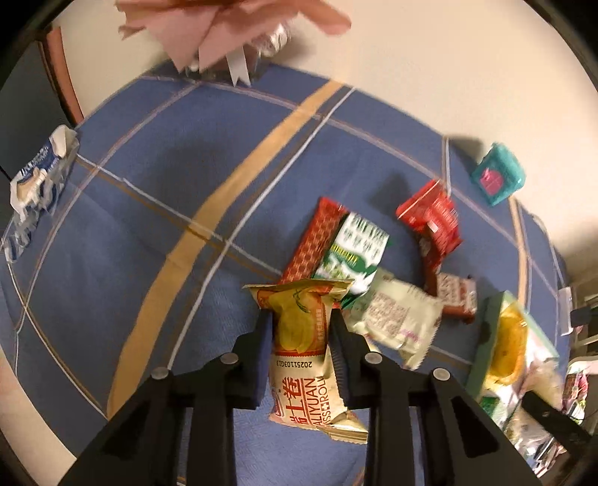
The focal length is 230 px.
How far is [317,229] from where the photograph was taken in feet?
0.676

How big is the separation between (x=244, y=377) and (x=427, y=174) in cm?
32.5

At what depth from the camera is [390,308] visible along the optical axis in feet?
0.548

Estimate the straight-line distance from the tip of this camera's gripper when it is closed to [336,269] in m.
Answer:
0.050

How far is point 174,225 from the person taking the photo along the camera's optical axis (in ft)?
0.637

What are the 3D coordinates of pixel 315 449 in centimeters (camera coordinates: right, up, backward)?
(1.5, -16.2, -14.3)

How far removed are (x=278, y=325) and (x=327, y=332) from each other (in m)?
0.024

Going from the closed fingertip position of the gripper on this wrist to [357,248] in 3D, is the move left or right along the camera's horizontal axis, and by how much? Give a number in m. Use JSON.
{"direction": "right", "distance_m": 0.047}

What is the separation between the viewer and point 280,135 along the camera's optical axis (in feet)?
0.836

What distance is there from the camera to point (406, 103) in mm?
323

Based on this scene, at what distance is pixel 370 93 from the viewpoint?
0.338 meters

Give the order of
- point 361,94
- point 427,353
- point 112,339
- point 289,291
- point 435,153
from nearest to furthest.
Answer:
1. point 289,291
2. point 112,339
3. point 427,353
4. point 435,153
5. point 361,94

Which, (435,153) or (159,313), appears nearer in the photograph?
(159,313)

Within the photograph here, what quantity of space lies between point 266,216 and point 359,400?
178 millimetres

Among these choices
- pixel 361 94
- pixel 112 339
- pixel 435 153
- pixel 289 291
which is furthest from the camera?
pixel 361 94

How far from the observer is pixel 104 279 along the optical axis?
163 mm

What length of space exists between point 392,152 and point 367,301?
22.0 cm

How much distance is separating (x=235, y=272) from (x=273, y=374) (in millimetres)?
104

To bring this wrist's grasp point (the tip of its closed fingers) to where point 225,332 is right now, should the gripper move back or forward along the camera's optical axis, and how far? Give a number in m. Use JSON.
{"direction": "forward", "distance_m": 0.039}

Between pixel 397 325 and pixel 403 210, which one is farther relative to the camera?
pixel 403 210

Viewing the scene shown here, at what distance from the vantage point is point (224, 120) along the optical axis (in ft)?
0.833

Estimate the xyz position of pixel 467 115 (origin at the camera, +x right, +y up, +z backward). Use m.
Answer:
(0.312, 0.259, -0.276)

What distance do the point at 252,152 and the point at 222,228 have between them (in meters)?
0.102

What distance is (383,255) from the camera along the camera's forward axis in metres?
0.216

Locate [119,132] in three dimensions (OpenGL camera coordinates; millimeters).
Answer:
(-268, 185, -229)

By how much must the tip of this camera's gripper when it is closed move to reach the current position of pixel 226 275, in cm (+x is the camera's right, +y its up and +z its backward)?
(-6.0, 1.9, -5.6)

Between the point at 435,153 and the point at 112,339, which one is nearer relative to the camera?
the point at 112,339
